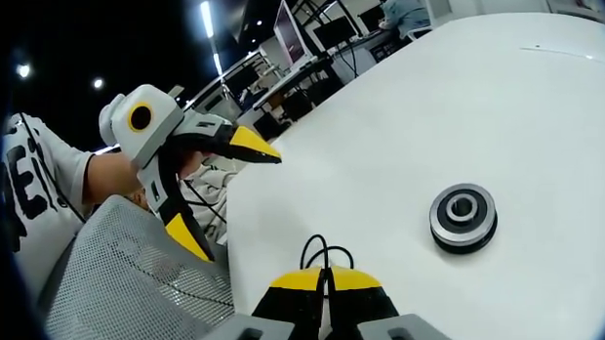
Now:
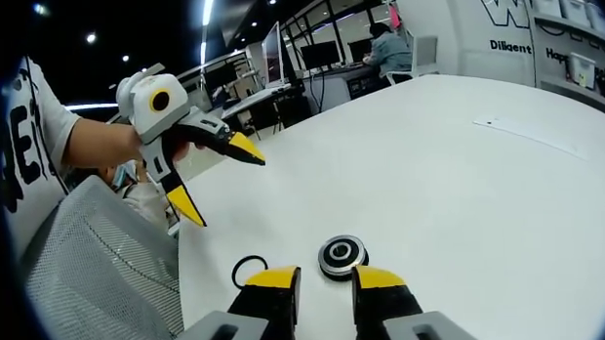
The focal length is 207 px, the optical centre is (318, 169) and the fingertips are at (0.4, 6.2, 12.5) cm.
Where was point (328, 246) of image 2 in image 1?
[440, 205]
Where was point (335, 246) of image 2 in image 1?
[452, 203]
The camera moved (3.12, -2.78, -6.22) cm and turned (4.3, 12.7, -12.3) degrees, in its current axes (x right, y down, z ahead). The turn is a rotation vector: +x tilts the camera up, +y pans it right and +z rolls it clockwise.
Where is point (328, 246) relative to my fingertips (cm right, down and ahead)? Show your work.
Same point in image 1: (440, 205)
Lens distortion: too large to triangulate
Depth by eye ≈ 17.6 cm
Right of the camera ≈ 0.9 cm
Down from the camera ≈ 6.8 cm
From the fingertips = (right, down, depth) - fingertips = (0.9, 6.8, 17.6) - (0.4, 6.2, 12.5) = (0.5, 0.6, 5.1) cm
Between the fingers? no
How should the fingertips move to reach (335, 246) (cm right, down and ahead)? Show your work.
Same point in image 1: (452, 203)
Lens distortion: too large to triangulate
Depth by eye ≈ 17.3 cm
Right of the camera ≈ 1.5 cm
Down from the camera ≈ 6.7 cm
From the fingertips = (right, down, depth) - fingertips = (1.5, 6.7, 17.3) - (0.4, 6.2, 12.5) = (1.1, 0.5, 4.8) cm
Between the fingers? no
